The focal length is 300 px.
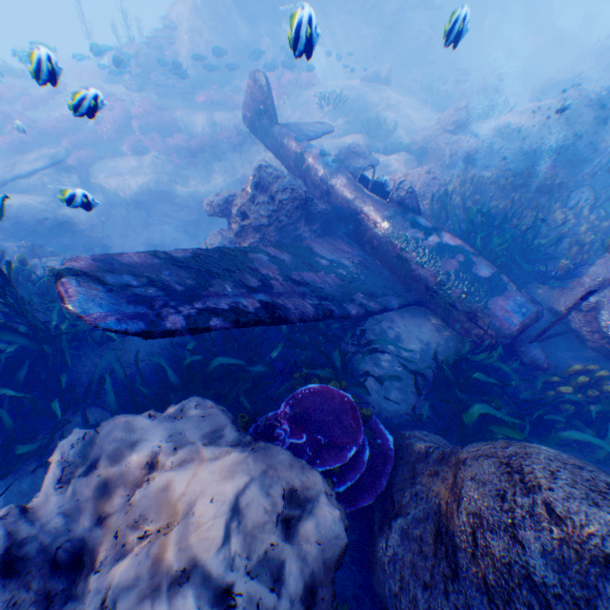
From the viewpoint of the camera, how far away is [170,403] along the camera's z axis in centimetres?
451

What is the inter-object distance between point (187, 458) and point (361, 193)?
659 centimetres

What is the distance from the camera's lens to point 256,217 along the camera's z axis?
22.6ft

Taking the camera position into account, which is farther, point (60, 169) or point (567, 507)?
point (60, 169)

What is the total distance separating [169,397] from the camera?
15.0ft

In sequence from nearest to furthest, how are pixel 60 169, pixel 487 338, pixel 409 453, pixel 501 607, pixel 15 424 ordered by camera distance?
pixel 501 607 → pixel 409 453 → pixel 15 424 → pixel 487 338 → pixel 60 169

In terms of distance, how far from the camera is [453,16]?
496cm

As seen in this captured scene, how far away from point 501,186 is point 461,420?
9477 mm

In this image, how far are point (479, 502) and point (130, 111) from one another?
69.1 ft

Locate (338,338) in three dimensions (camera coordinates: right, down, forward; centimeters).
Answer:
(63, 63, 572)

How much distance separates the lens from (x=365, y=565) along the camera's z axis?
3568 mm

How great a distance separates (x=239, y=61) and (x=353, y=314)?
21988 mm

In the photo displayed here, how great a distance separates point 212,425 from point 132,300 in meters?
1.54

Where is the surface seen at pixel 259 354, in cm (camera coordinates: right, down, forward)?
(-84, 91, 564)

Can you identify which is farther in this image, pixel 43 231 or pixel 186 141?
pixel 186 141

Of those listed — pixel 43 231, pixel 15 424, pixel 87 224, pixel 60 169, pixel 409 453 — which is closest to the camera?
pixel 409 453

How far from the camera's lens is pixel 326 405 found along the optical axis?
3877 mm

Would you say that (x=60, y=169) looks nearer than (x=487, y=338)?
No

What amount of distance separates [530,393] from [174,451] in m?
5.62

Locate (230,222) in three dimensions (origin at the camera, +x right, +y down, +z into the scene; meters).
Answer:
(-2.15, -2.37, 8.78)

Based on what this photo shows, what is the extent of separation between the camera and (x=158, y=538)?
2232mm

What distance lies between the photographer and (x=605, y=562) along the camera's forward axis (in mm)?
2057

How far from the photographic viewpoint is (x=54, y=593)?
7.74 ft
